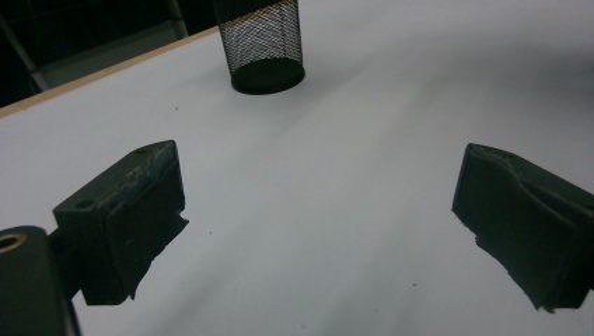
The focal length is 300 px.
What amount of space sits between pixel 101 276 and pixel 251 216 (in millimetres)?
121

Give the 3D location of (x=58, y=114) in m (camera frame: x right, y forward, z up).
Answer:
(-0.260, 0.329, 0.058)

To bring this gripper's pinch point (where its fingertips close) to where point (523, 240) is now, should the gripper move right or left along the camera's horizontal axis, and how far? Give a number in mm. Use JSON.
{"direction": "right", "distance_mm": 42}

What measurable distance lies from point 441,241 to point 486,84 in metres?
0.20

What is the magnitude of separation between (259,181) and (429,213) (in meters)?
0.11

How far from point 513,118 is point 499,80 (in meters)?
0.07

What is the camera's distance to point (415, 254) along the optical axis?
0.15 meters

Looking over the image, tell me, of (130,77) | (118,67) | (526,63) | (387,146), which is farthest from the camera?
(118,67)

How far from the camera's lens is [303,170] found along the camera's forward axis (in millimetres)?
215

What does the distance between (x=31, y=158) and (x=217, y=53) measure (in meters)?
0.26

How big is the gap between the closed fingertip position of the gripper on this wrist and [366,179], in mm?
96

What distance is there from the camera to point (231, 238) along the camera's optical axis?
174mm

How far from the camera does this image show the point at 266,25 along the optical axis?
29.3 cm

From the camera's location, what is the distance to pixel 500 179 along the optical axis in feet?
0.25

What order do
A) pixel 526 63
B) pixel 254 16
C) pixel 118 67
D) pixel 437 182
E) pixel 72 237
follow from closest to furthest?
pixel 72 237 < pixel 437 182 < pixel 254 16 < pixel 526 63 < pixel 118 67

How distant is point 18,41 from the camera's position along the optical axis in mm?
1250

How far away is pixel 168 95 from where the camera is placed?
1.098 ft

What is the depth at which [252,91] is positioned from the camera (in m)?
0.31

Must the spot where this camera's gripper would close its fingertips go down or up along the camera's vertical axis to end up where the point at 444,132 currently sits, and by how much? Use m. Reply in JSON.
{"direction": "up", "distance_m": 0.034}

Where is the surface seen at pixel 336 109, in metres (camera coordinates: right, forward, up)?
(0.037, 0.275, 0.052)

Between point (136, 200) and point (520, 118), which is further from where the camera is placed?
point (520, 118)

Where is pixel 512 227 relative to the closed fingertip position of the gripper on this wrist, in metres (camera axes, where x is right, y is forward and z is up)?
(0.042, -0.040, -0.008)

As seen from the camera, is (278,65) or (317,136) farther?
(278,65)

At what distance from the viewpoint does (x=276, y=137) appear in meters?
0.25

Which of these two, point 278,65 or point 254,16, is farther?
point 278,65

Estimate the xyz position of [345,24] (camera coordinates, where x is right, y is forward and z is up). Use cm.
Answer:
(7.8, 47.5, 22.5)
